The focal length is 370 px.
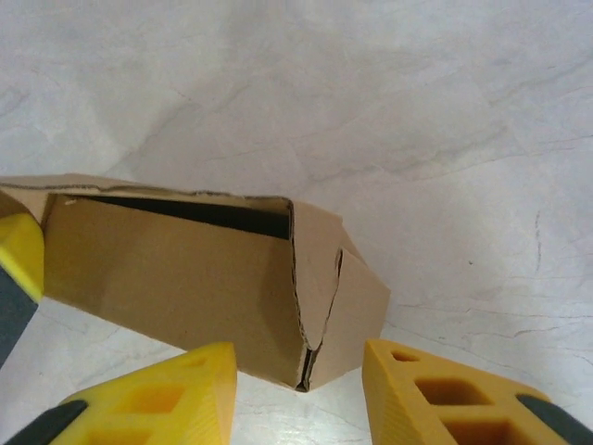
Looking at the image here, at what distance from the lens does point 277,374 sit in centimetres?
12.6

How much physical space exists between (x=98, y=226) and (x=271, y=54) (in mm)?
236

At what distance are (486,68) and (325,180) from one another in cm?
15.2

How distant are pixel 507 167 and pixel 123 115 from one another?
347mm

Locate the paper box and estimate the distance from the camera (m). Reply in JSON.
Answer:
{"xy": [185, 278], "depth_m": 0.144}

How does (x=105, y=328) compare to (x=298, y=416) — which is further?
(x=105, y=328)

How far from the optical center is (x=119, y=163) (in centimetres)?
35.5

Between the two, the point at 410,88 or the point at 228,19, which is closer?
the point at 410,88

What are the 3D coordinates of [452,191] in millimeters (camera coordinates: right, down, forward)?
(123, -25, 277)

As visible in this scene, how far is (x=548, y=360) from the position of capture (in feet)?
0.821

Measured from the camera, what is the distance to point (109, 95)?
36.7 centimetres

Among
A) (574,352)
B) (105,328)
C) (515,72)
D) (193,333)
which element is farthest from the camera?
(105,328)

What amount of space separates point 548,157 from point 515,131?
29mm

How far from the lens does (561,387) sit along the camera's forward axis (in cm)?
24.7

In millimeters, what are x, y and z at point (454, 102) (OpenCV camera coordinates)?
(127, -95, 284)

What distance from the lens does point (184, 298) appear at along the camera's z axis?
14.3 cm

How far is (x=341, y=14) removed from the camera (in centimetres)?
31.5

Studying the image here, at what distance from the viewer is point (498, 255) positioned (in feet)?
0.869
